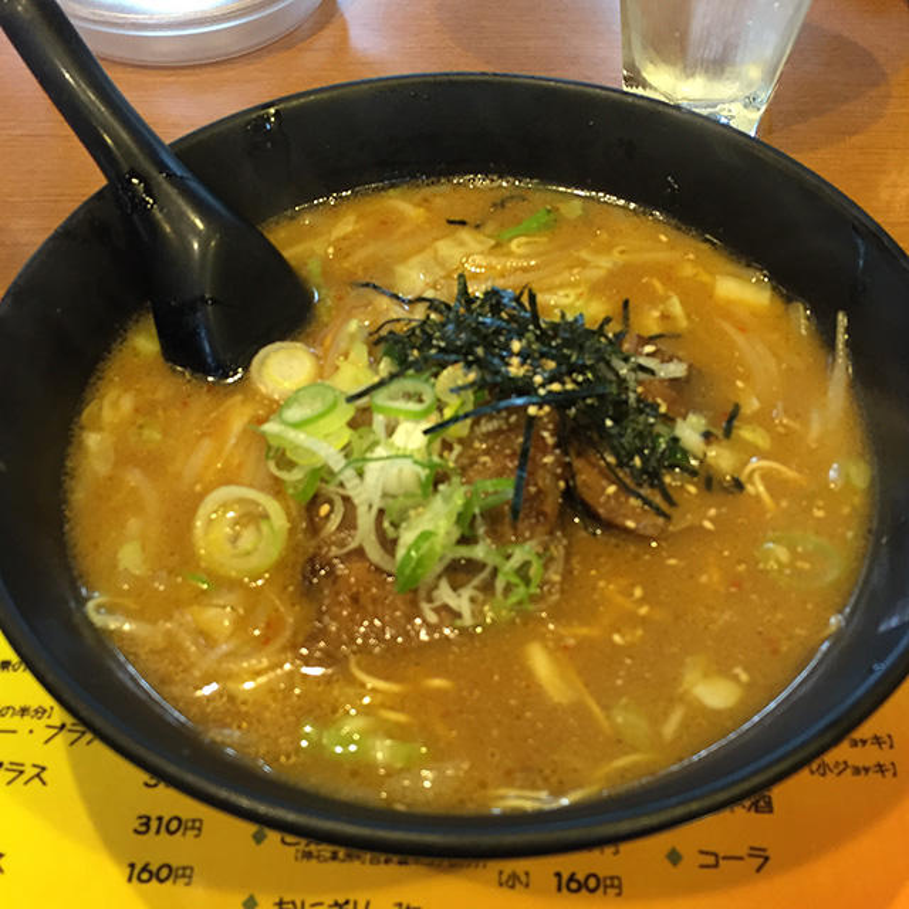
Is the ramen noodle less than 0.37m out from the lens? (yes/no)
yes

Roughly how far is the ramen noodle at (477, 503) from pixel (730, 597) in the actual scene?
approx. 0.059m

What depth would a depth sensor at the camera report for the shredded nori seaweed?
approx. 0.289m

